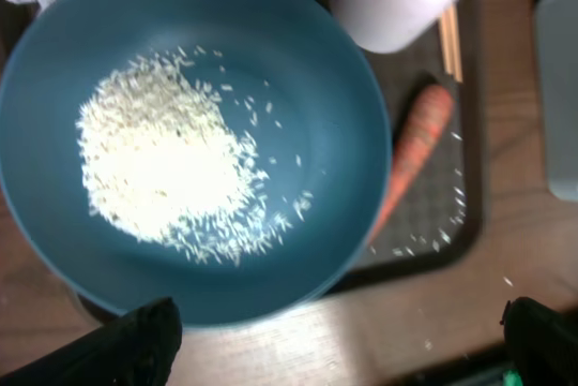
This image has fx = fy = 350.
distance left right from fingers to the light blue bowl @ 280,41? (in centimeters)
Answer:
Just about 3.7 cm left.
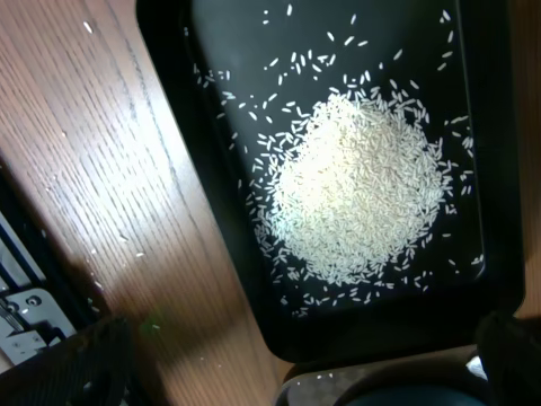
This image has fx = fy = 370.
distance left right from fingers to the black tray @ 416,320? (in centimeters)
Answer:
Just about 9.3 cm right.
